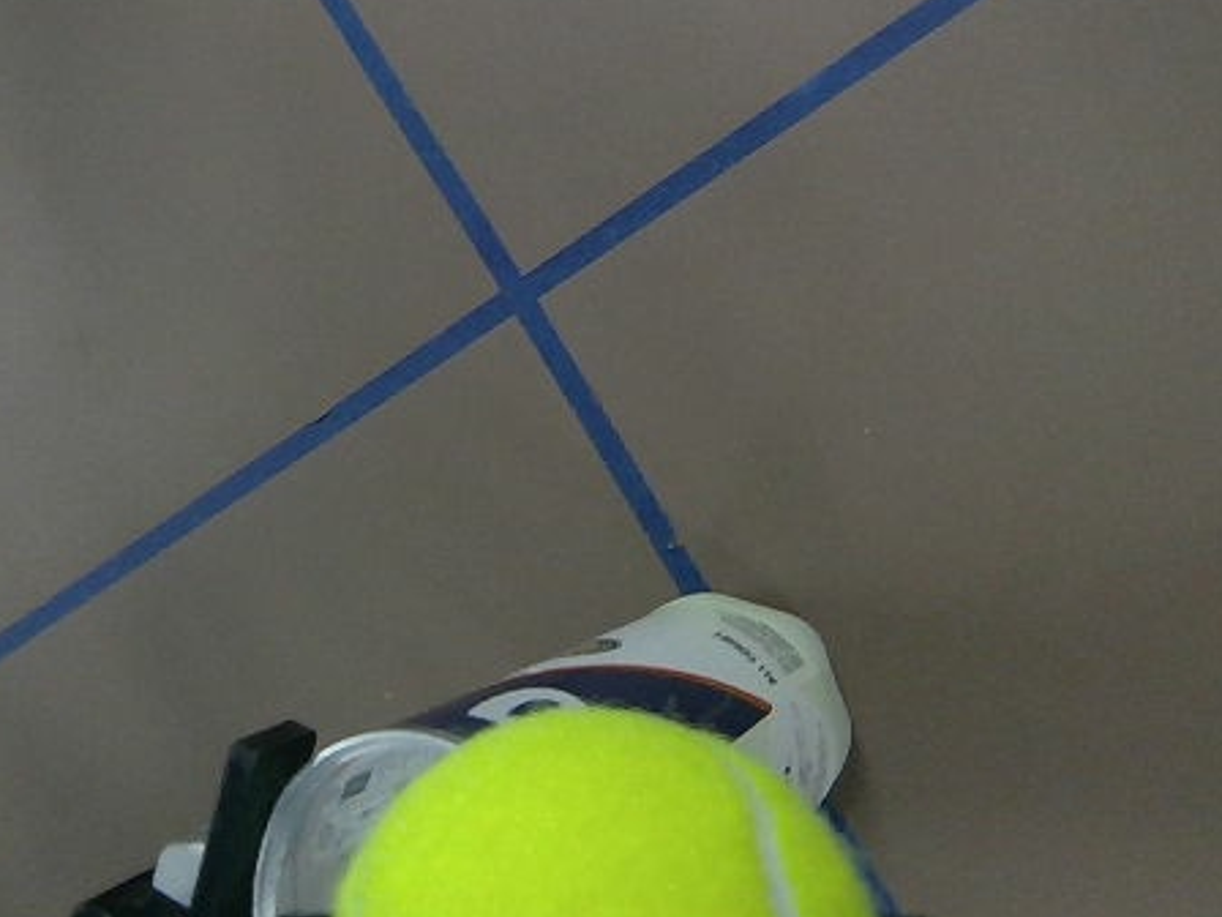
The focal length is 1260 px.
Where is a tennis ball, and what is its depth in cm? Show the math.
Pixel: (576, 825)
Edges: (380, 824), (822, 824)
Size in pixels = 822 - 380 = 442 px
Physical size ~ 5.1 cm
Depth = focal length * physical size / size in pixels = 1260 * 5.1 / 442 = 14.5 cm
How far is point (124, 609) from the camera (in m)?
0.523
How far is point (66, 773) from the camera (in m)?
0.533
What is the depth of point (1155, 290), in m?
0.383
